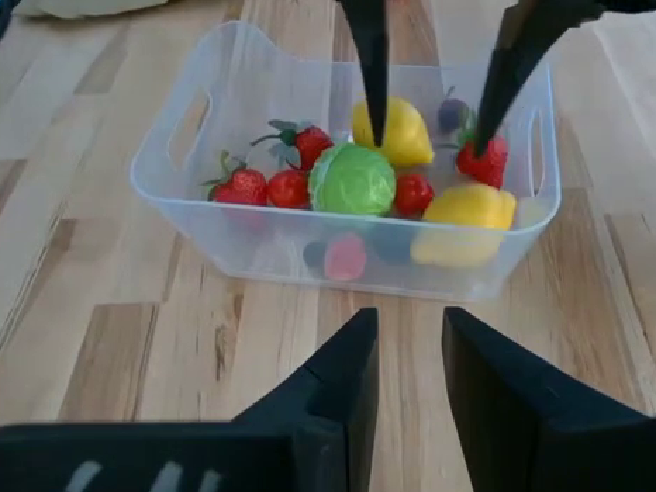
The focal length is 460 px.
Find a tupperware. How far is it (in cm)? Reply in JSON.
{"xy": [259, 85], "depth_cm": 32.5}
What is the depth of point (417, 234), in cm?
20.1
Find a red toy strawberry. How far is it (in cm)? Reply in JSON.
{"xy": [303, 137], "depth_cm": 29.7}
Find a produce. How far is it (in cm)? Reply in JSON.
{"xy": [354, 176], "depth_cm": 24.9}
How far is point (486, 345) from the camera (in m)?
0.084
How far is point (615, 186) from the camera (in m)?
0.300
